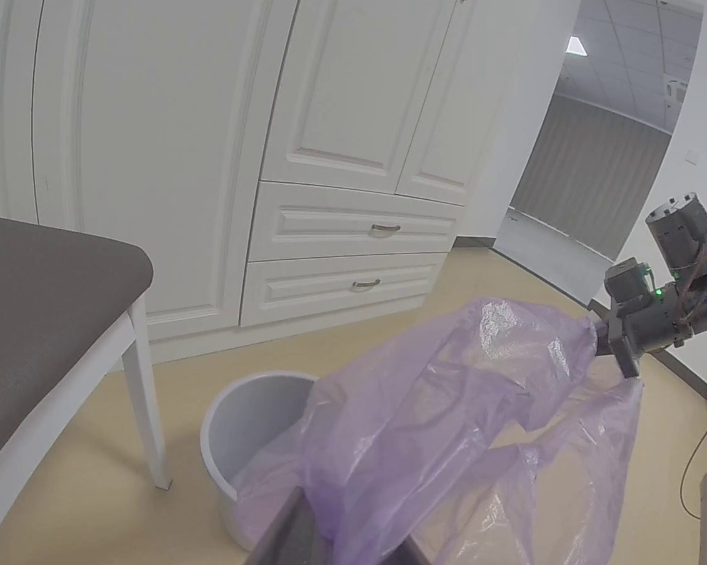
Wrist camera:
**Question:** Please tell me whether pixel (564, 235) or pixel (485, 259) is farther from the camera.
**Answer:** Pixel (564, 235).

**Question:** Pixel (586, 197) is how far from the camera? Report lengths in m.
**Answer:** ~5.44 m.

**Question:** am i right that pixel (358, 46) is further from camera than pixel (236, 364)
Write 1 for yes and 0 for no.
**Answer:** 0

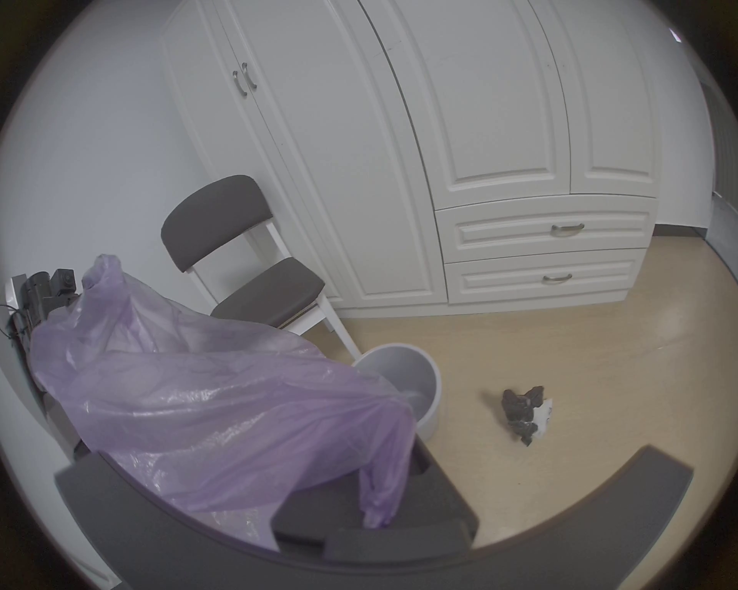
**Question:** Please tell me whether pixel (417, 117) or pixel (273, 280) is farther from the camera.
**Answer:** Pixel (273, 280).

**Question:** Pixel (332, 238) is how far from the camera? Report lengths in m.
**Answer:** ~0.69 m.

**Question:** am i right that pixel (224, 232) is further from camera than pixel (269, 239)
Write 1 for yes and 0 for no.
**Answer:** 0

